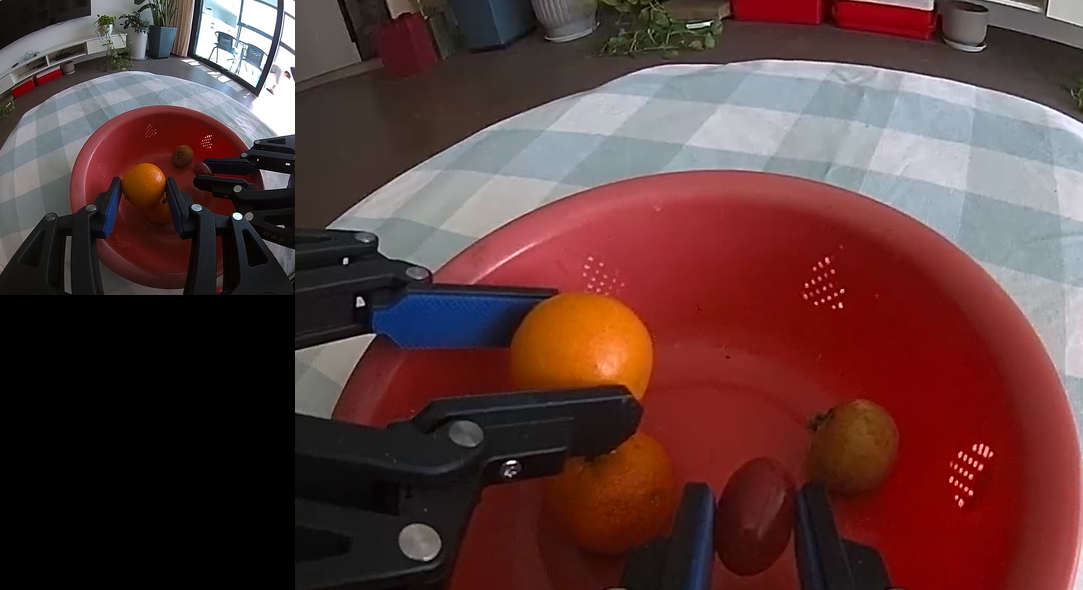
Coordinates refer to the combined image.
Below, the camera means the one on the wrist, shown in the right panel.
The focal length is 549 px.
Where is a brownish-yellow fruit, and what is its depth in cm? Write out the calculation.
Pixel: (853, 444)
Opposite edges: (847, 497), (857, 399)
Size in pixels = sqrt((857 - 847)^2 + (497 - 399)^2) = 99 px
Real size: about 2.9 cm
Depth = focal length * real size / size in pixels = 549 * 2.9 / 99 = 16.1 cm
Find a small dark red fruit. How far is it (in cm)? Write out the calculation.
Pixel: (755, 527)
Opposite edges: (747, 577), (762, 457)
Size in pixels = sqrt((762 - 747)^2 + (577 - 457)^2) = 121 px
Real size: about 2.7 cm
Depth = focal length * real size / size in pixels = 549 * 2.7 / 121 = 12.3 cm
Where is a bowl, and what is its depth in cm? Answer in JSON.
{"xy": [1018, 366], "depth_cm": 12.5}
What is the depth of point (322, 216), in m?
1.290
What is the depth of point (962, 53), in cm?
150.0
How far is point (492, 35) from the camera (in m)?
1.880
